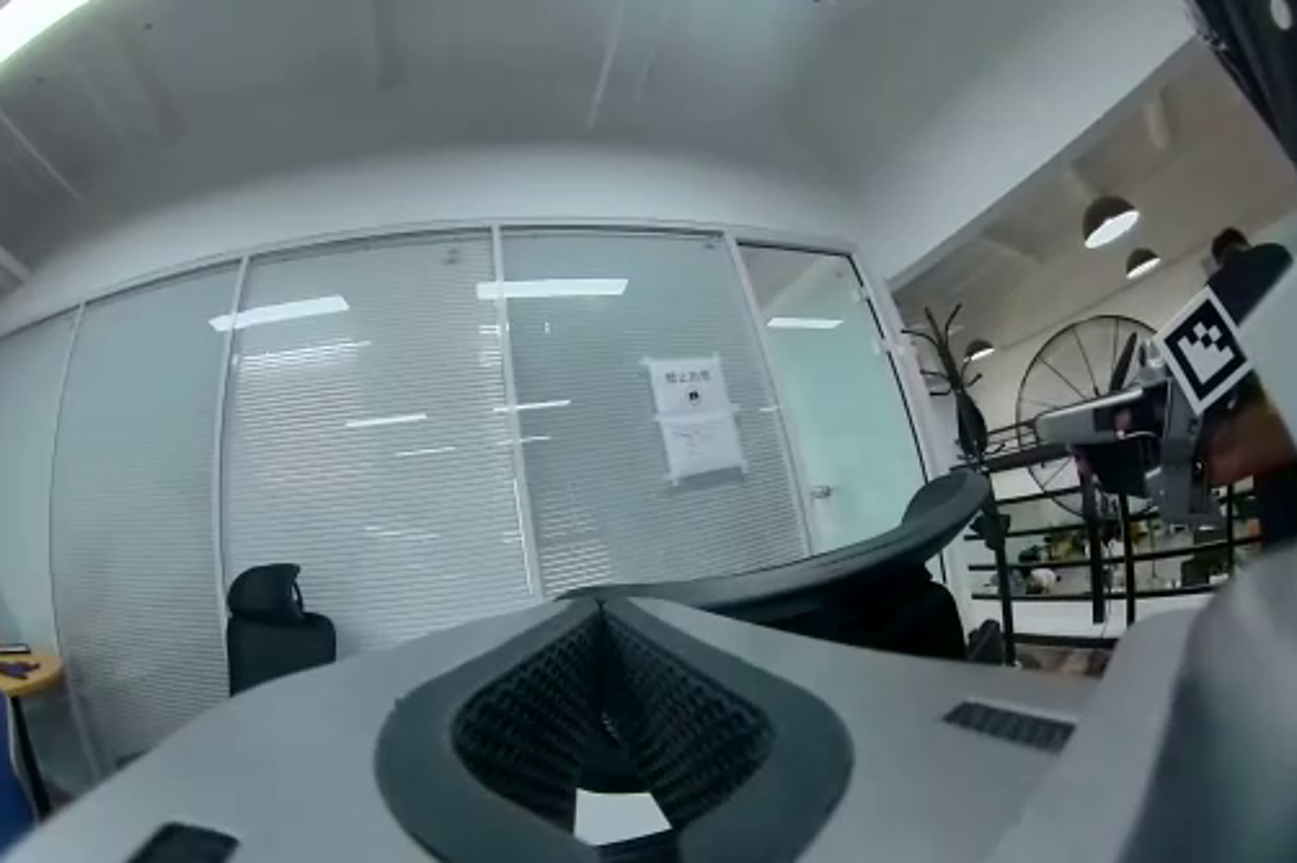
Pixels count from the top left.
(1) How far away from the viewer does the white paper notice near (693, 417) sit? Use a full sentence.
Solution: From the lens, the white paper notice near (693, 417) is about 1465 millimetres away.
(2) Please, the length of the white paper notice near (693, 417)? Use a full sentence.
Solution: Judging from the image, the white paper notice near (693, 417) is about 465 millimetres long.
